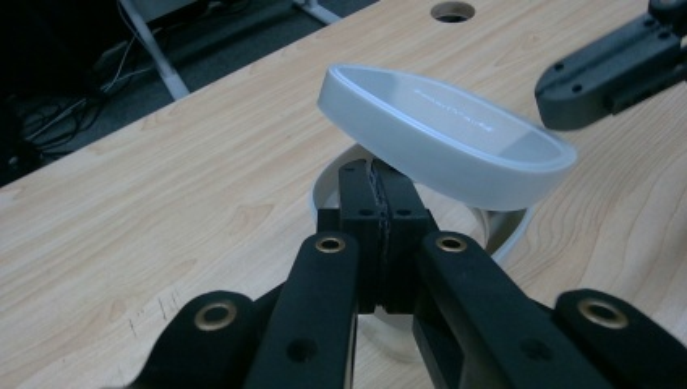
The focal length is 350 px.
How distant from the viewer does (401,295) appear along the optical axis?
0.087m

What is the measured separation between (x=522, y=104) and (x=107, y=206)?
361mm

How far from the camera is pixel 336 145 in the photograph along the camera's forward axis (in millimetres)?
300

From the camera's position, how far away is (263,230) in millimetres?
257

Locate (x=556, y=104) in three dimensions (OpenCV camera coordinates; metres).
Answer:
(0.076, -0.032, 0.123)

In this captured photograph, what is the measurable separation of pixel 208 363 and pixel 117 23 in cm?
197.8

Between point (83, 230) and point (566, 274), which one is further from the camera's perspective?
point (83, 230)

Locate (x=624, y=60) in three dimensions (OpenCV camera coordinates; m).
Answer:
(0.092, -0.044, 0.114)

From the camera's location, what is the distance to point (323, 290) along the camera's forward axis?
6.3 cm

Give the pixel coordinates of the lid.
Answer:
[441, 135]

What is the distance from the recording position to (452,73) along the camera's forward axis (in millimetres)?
337

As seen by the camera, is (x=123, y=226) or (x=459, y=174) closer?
(x=459, y=174)

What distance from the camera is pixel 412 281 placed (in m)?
0.086

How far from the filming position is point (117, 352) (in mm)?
216

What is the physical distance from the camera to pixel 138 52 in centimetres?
164.3

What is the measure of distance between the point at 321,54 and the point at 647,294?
1.117 ft

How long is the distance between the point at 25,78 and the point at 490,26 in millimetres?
1701
